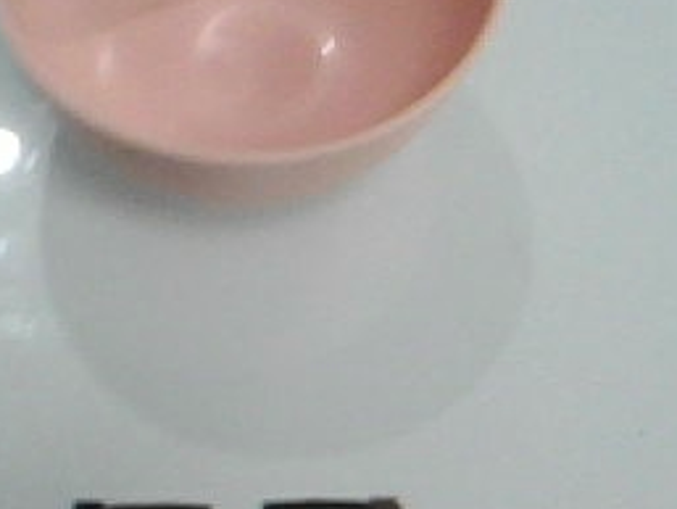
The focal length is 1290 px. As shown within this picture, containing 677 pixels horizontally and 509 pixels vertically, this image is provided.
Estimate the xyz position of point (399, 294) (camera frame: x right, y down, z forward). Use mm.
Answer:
(16, 11, 356)

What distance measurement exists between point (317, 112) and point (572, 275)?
0.274 feet

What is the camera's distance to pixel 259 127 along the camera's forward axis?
36.3 cm

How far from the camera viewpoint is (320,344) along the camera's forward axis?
1.134ft

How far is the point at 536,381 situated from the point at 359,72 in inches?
3.89

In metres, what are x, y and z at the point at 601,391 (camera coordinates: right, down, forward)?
(0.068, 0.036, 0.347)

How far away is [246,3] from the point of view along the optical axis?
38.1cm

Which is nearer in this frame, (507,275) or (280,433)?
(280,433)

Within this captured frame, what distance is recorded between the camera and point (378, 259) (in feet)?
1.183

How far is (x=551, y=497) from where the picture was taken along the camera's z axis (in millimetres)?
331

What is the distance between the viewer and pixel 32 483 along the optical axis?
317mm

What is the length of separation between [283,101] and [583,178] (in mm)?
89

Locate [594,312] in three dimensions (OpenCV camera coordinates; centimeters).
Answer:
(6.9, 1.6, 36.0)

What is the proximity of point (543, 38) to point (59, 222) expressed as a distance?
0.524 ft

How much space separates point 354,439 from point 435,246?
0.063 meters

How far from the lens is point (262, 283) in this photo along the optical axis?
0.353m

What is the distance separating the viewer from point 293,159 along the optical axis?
0.301 m

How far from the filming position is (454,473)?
0.331 meters

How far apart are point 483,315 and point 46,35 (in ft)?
0.466

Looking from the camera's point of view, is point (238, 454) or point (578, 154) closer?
point (238, 454)
